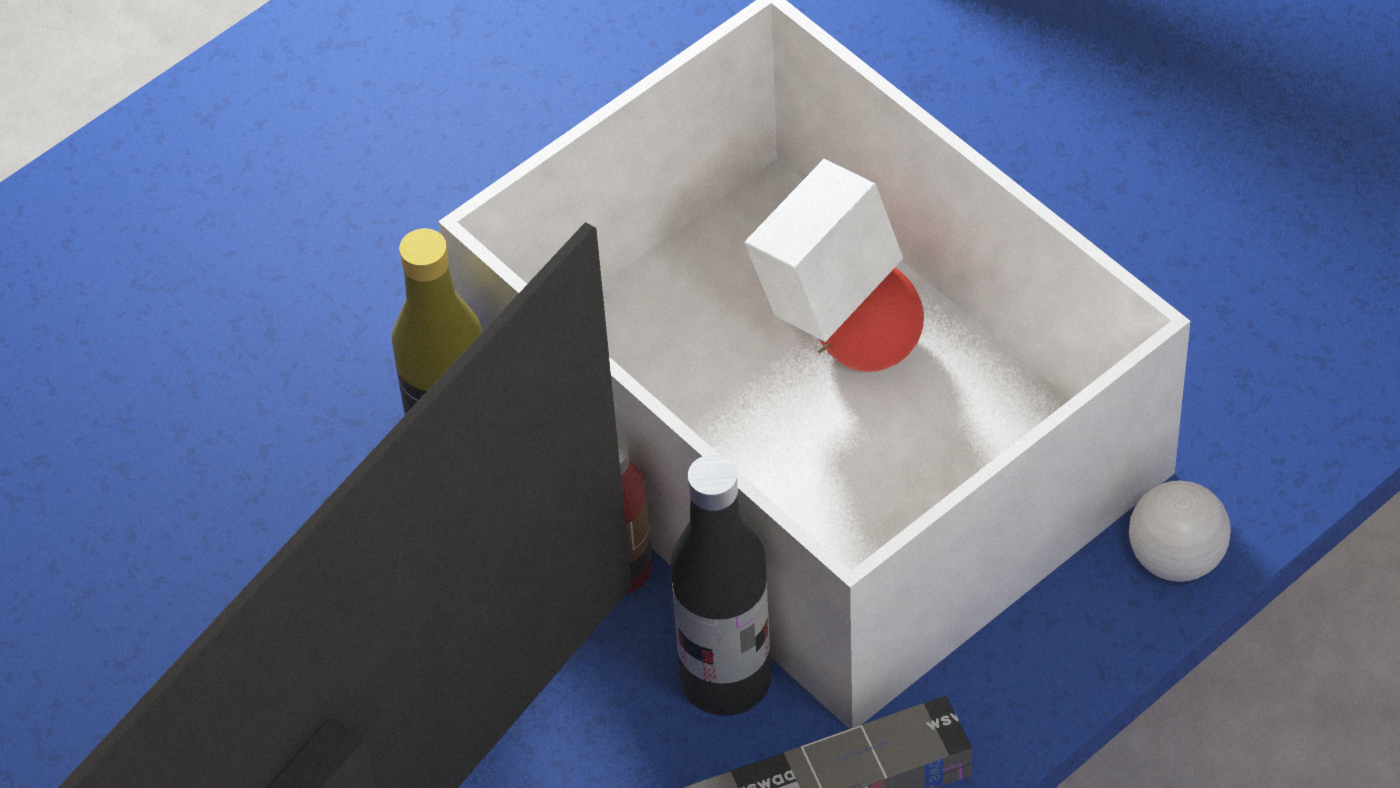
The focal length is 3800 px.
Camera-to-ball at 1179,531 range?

roughly 2.48 m

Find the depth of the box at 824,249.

roughly 2.52 m

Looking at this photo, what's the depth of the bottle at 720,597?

roughly 2.37 m

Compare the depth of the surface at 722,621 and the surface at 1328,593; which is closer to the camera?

the surface at 722,621

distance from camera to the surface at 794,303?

roughly 2.55 m

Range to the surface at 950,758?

roughly 2.42 m

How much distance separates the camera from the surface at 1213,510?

roughly 2.49 m

